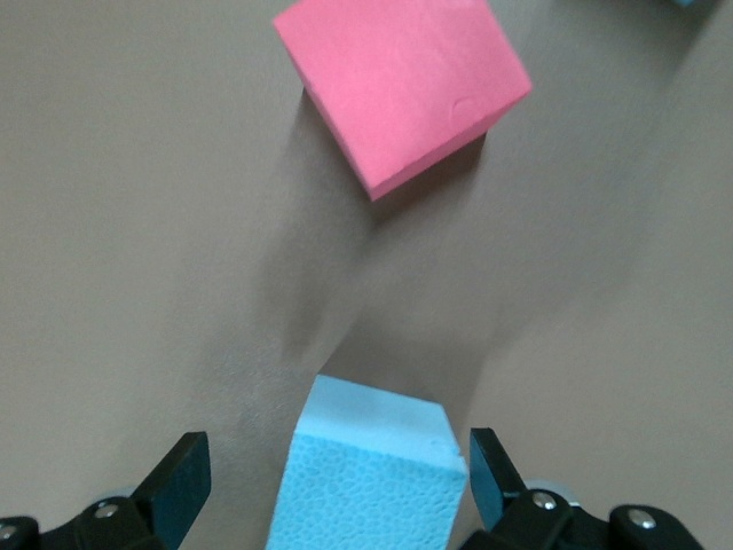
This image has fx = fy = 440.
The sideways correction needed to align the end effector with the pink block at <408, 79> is 2 cm right.
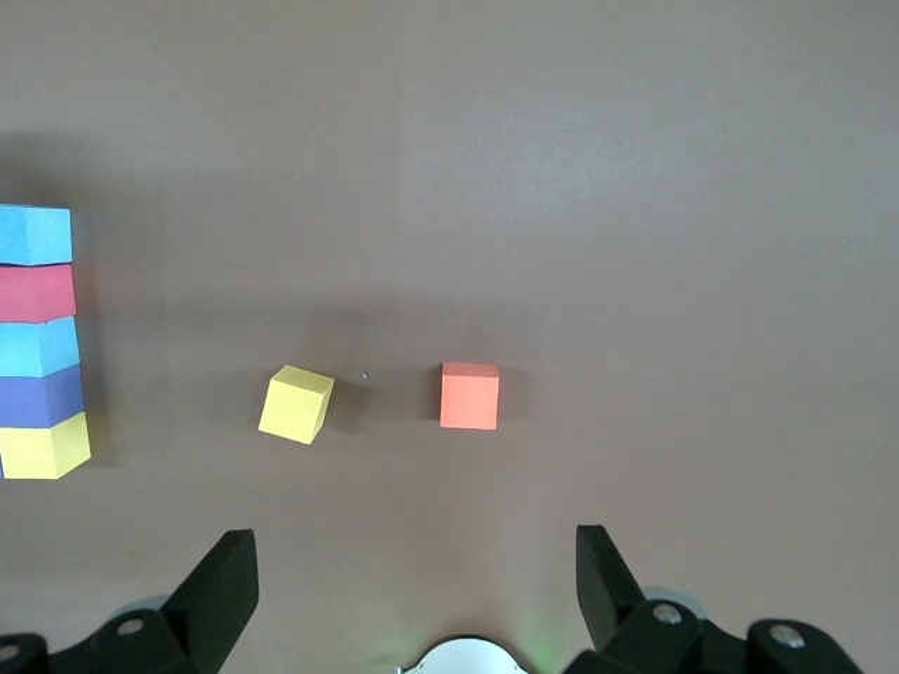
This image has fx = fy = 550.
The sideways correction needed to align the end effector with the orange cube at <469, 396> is 3 cm right.
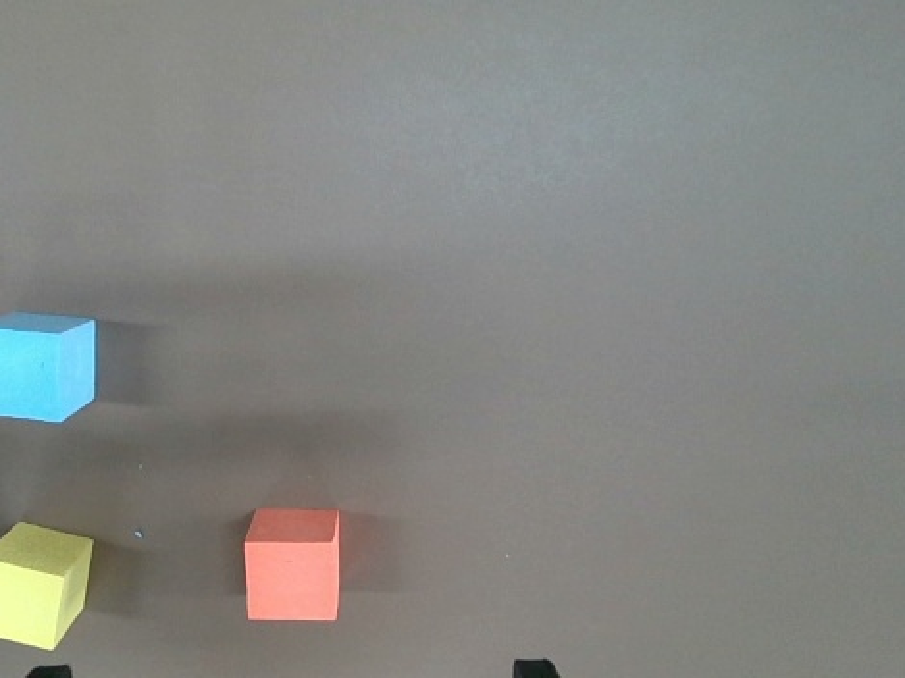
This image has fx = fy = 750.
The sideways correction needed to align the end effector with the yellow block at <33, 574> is 20 cm left.
